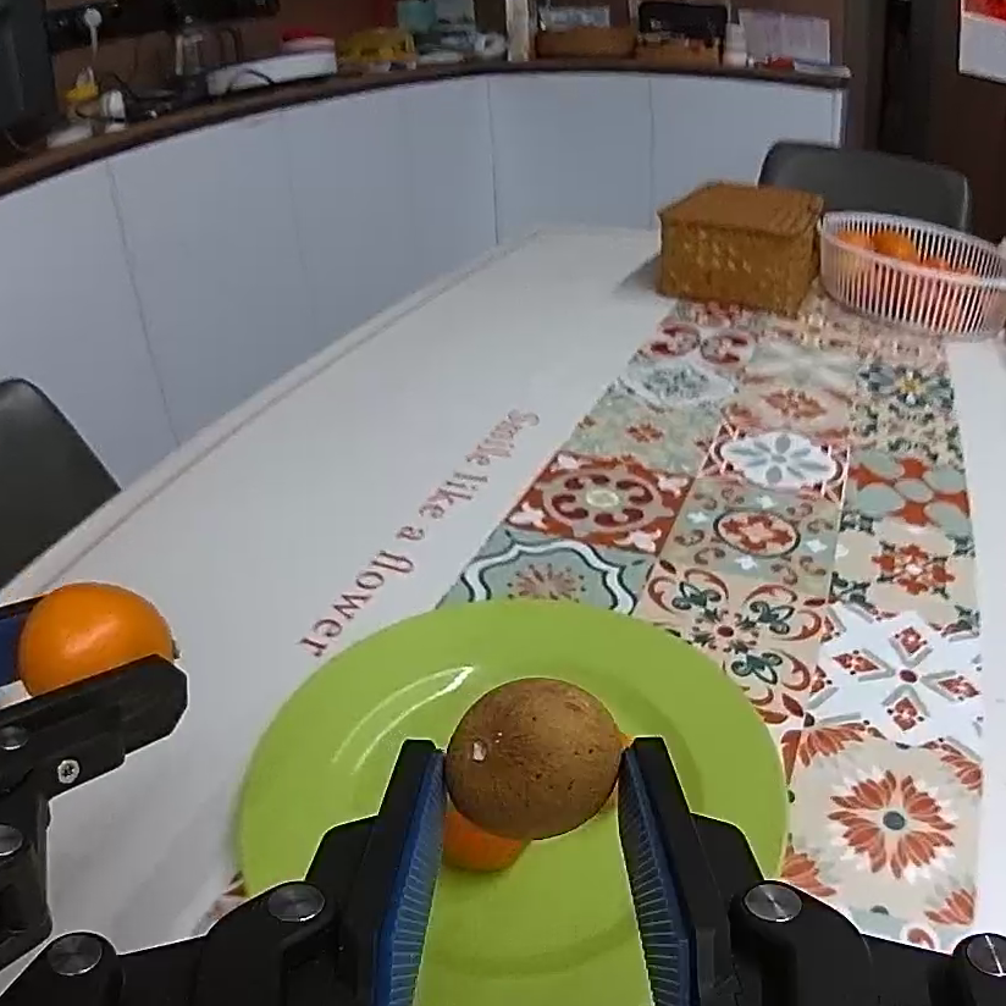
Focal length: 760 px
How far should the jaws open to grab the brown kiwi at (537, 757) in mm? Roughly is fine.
25
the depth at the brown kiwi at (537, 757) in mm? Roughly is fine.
105
